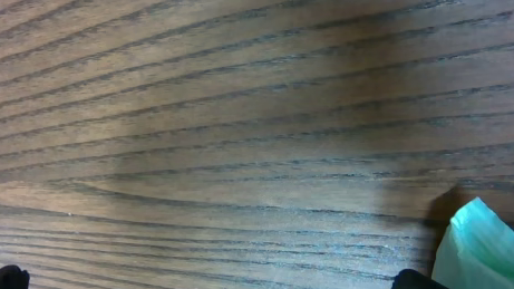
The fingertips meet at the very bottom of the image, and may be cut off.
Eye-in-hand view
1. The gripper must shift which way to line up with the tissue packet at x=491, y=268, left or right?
right
